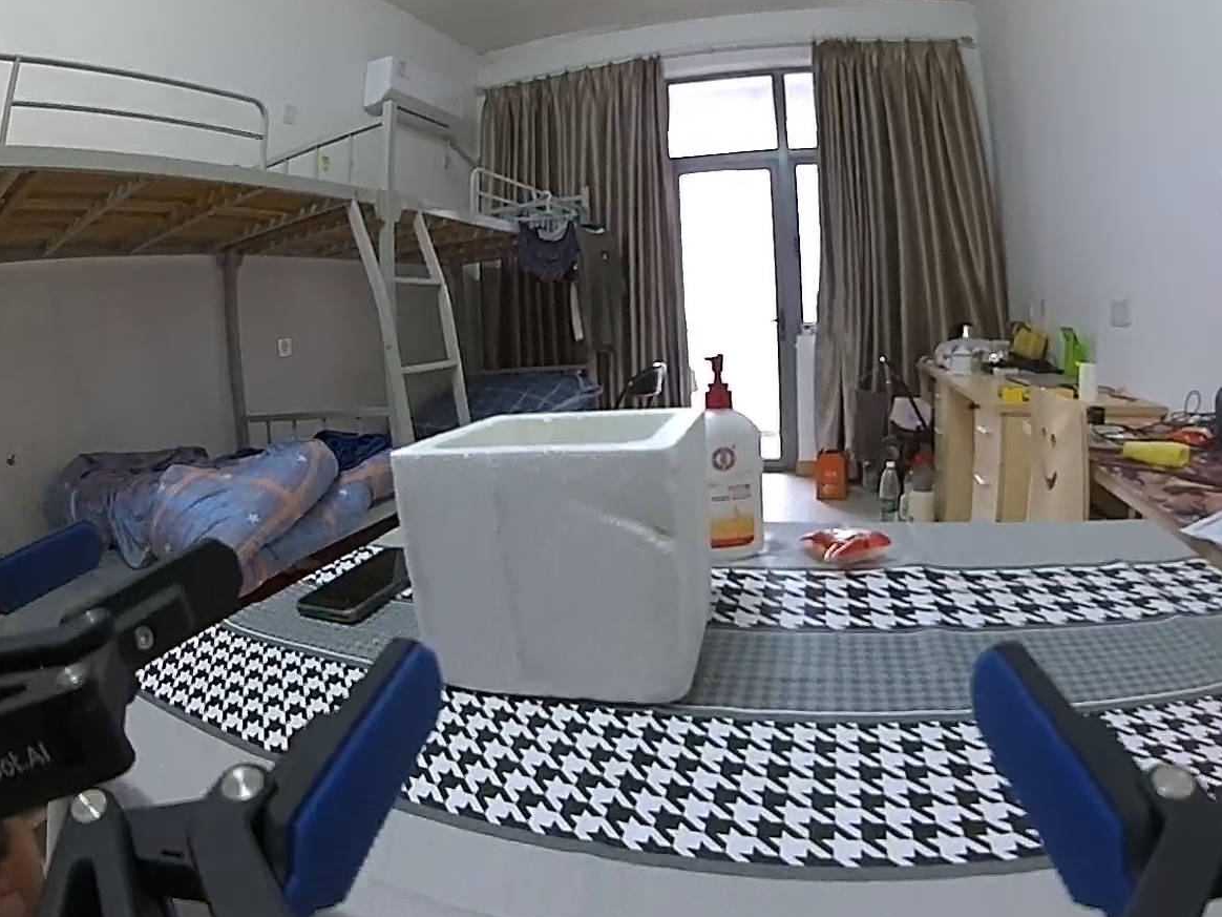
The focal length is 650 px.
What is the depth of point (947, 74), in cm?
325.0
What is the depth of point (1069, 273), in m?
2.367
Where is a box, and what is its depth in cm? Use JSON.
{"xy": [561, 554], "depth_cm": 35.4}
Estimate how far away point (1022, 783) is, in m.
0.086
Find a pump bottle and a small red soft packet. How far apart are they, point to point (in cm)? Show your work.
Pump bottle: pixel (732, 480), depth ~ 60.1 cm
Small red soft packet: pixel (845, 545), depth ~ 57.9 cm
Gap in the image plane ~ 12.0 cm
Depth gap = 60.1 - 57.9 = 2.2 cm
Distance = sqrt(gap in the image plane**2 + depth gap**2) = sqrt(12.0**2 + 2.2**2) = 12.2 cm
